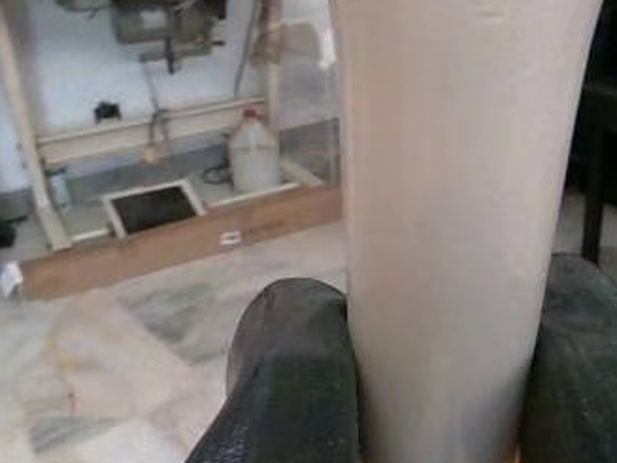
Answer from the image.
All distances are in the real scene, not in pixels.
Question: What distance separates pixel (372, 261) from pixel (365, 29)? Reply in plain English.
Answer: roughly 0.9 inches

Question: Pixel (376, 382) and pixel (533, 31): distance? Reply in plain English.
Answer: The distance is about 1.5 inches.

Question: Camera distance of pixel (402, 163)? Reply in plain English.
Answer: I'd estimate 2.7 inches.

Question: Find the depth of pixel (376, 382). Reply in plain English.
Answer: I'd estimate 3.2 inches.

